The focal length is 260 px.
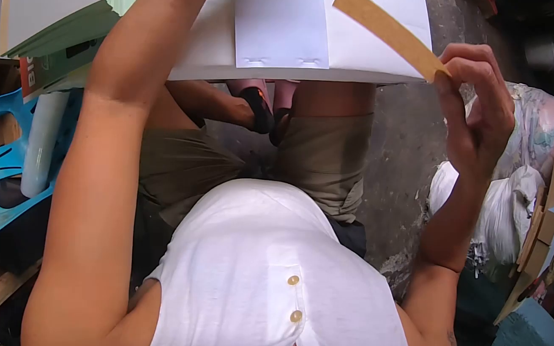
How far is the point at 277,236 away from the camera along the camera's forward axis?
31.2cm

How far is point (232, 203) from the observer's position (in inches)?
15.37

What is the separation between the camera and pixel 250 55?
0.265m

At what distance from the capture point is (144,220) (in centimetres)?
105.8

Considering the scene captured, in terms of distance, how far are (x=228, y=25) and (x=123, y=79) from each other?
14.1cm

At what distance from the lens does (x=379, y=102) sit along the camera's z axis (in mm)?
1072

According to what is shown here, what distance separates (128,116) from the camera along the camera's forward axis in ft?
0.652

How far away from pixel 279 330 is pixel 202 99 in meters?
0.509

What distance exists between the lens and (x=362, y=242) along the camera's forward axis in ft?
1.626

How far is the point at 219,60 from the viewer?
0.273 metres

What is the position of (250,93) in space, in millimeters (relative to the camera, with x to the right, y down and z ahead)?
(-68, -216, 682)

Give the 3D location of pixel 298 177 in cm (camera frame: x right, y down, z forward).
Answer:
(4.0, 0.9, 48.5)

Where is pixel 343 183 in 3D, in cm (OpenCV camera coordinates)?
(12.4, 1.9, 46.9)

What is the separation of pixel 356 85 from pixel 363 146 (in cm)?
11.3

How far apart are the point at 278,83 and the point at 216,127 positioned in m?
0.398

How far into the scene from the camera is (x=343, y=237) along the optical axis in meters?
0.475
